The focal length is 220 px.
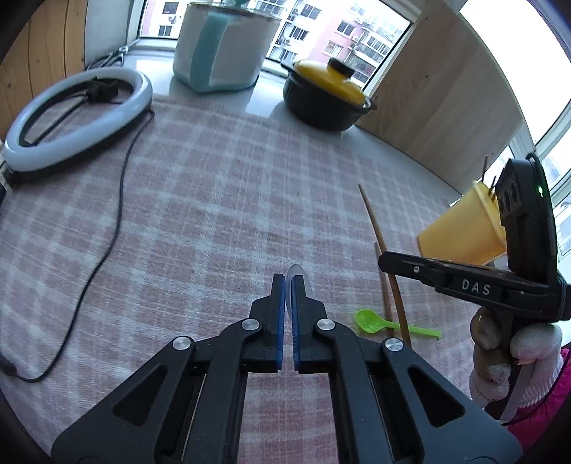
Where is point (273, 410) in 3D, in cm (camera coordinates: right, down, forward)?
(-1.0, 14.4, 12.6)

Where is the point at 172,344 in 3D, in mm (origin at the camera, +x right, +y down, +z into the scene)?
(-41, 43, 63)

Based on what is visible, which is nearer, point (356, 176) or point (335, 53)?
point (356, 176)

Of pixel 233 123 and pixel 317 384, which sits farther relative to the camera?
pixel 233 123

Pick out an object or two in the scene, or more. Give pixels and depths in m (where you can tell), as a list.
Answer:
- yellow lid [330,80]: 0.294 m
- black pot [327,104]: 0.309 m
- ring light [76,118]
- wooden panel [443,82]: 0.334 m
- pink plaid cloth [221,200]: 0.207 m

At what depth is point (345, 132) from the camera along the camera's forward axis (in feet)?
1.324

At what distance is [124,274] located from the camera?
0.135 metres

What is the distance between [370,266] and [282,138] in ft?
0.689

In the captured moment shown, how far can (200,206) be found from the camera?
0.194 meters

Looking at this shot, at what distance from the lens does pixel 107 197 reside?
15.6 centimetres

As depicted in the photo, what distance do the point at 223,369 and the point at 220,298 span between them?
112 millimetres

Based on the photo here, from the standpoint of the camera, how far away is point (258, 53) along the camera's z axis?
0.283 meters

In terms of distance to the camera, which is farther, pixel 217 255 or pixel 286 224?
pixel 286 224

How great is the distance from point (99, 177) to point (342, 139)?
15.11 inches

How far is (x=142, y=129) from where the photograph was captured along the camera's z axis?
0.686ft

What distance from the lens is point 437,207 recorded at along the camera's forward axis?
42.2 cm

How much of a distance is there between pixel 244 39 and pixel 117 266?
333 mm

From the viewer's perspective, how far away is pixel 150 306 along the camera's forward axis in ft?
0.440
